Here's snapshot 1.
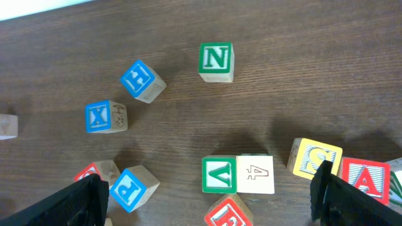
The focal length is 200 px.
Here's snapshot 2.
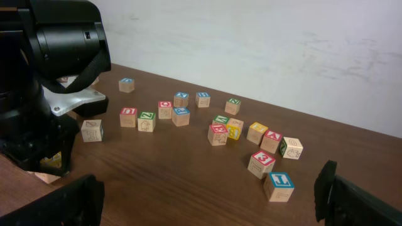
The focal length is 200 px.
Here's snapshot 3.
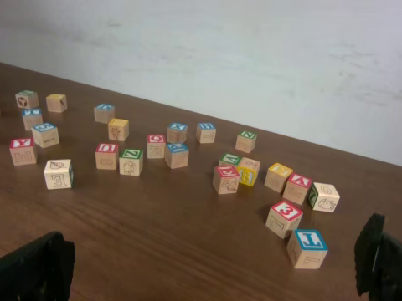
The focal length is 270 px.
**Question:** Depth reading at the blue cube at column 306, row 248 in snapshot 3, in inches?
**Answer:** Close to 11.3 inches.

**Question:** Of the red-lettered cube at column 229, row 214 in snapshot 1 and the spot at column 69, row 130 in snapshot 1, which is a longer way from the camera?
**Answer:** Farther: the spot at column 69, row 130 in snapshot 1

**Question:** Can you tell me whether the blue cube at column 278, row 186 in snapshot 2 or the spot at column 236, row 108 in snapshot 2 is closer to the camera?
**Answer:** It's the blue cube at column 278, row 186 in snapshot 2.

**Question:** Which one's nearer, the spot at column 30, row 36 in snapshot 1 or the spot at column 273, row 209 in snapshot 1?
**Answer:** That would be the spot at column 273, row 209 in snapshot 1.

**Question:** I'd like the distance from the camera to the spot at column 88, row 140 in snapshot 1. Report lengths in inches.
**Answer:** The camera is 9.8 inches from the spot at column 88, row 140 in snapshot 1.

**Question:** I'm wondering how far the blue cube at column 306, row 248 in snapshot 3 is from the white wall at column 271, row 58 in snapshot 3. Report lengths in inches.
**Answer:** Somewhere around 15.8 inches.

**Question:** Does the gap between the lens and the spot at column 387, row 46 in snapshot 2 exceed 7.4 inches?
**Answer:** yes

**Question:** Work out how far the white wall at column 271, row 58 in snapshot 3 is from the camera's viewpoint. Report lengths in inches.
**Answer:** Around 22.0 inches.

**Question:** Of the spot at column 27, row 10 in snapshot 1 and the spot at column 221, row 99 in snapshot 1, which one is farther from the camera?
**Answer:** The spot at column 27, row 10 in snapshot 1 is more distant.

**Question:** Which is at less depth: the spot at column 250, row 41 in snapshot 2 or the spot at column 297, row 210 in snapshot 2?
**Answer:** That would be the spot at column 297, row 210 in snapshot 2.

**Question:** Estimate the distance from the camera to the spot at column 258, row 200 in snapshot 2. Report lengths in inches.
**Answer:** It's roughly 11.8 inches from the lens.

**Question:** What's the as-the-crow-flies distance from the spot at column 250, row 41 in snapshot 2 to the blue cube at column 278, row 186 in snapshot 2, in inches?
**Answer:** approx 15.9 inches

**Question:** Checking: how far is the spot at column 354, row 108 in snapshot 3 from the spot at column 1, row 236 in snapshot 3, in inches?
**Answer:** ~23.8 inches

